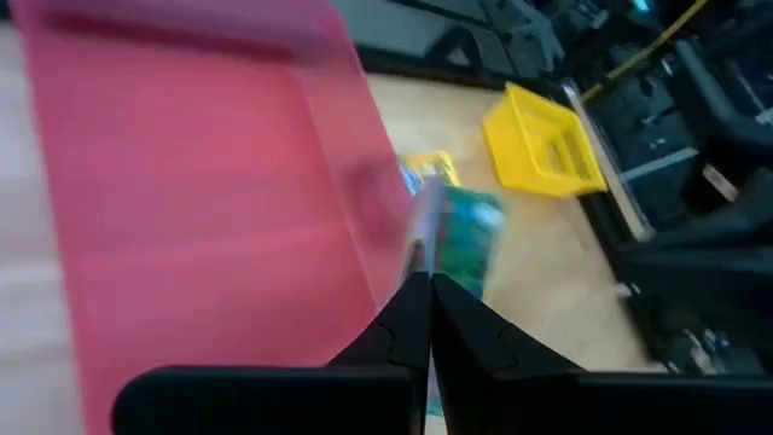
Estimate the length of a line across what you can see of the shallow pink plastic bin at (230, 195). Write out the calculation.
Actual size ≈ 19.4 cm
Edges: (56, 218), (394, 158)
Size in the image = √((394 − 56)² + (218 − 158)²) = 343 px
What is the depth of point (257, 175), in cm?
27.8
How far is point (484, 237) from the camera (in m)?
0.11
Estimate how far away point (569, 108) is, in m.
0.62
